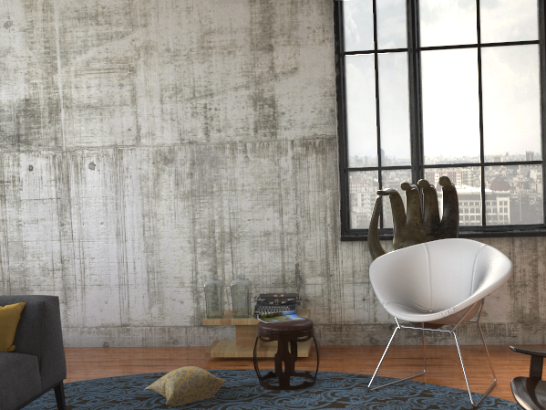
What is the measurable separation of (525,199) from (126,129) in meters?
3.62

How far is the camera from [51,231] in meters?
7.53

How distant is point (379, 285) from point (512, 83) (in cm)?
246

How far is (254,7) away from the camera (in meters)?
7.23

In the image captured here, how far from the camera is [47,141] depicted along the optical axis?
7494mm

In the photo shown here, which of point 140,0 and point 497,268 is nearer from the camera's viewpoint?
point 497,268

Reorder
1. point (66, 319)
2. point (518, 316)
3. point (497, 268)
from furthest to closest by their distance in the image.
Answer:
1. point (66, 319)
2. point (518, 316)
3. point (497, 268)

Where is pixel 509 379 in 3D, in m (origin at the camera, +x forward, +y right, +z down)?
(5.96, 1.72, 1.27)

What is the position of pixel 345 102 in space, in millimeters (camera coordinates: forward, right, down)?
(7277, 652, -916)

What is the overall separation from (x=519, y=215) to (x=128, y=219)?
3.50 m

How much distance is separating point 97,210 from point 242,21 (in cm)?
219

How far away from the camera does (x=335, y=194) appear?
23.7 ft

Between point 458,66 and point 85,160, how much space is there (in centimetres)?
348

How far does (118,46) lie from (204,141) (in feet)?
3.91

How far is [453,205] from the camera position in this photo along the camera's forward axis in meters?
6.62

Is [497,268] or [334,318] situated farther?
[334,318]

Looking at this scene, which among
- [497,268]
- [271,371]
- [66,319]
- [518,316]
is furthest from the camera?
[66,319]

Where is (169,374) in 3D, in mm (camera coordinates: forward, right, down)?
(5643, -723, 1188)

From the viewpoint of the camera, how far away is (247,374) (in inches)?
248

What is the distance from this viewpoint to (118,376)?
6.36 metres

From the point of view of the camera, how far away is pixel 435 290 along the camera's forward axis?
19.7 feet

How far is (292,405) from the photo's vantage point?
17.8 feet

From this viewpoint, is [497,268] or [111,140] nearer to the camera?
[497,268]
